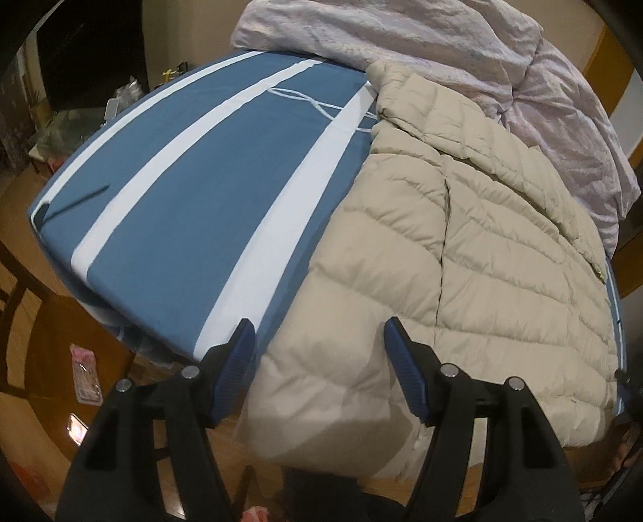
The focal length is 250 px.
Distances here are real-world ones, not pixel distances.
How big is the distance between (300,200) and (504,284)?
0.169 meters

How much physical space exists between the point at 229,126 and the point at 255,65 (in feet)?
0.766

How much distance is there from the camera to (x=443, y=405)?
0.200 feet

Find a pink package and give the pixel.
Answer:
[87, 374]

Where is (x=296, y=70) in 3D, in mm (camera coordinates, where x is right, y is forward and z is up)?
(-40, 323, 321)

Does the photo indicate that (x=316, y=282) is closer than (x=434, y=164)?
Yes

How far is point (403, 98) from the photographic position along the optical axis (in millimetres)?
225

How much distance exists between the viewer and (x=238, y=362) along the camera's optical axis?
3.61 inches

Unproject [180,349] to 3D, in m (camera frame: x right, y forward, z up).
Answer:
(-0.078, 0.115, -0.049)

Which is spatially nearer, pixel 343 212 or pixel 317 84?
pixel 343 212

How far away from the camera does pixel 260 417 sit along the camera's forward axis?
9.4 centimetres

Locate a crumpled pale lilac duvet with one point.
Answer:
[462, 52]

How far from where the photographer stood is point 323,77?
32.1 cm

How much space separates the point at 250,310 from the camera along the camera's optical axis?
133 millimetres

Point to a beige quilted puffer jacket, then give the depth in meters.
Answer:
(462, 249), 0.156 meters

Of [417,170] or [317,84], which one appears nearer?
[417,170]

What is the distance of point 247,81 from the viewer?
0.276 meters

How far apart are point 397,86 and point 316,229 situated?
0.225 meters

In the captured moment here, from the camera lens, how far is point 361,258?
0.131 metres

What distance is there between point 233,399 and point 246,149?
195mm
